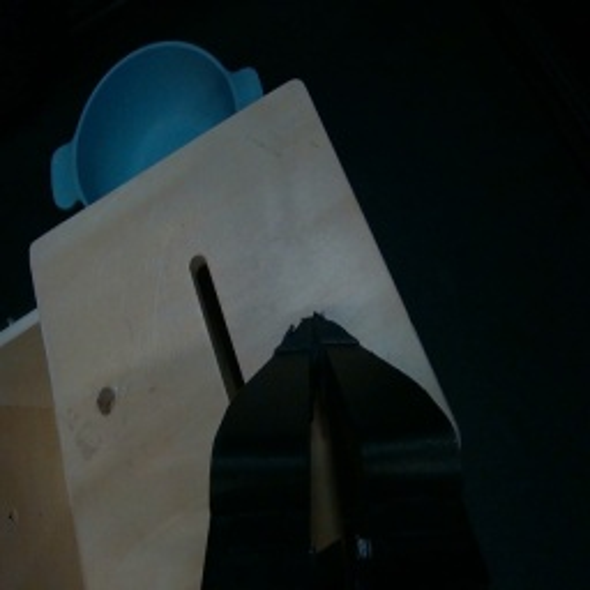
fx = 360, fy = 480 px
### Between the pale wooden panel @ (185, 395) and the blue bowl @ (150, 118), which is nearer the lens?
The pale wooden panel

### I want to know how far pixel (489, 501) is from the camera. Use cm. Roughly is fine.
Approximately 22cm

### Is the gap between the camera and pixel (139, 79) smaller than 60cm? Return a boolean.
True

### How far is pixel (26, 227) from where the picture was taken, in cm? Roughly is fine.
Approximately 30cm

### If you measured from the camera, would pixel (305, 134) or pixel (109, 157) be closer?
Pixel (305, 134)

### In this picture, how far from the camera is pixel (38, 160), in cm? Roughly is fine.
Approximately 32cm

### Find the distance between pixel (316, 49) and the camera. Use cm. Roughly is fine.
Approximately 31cm

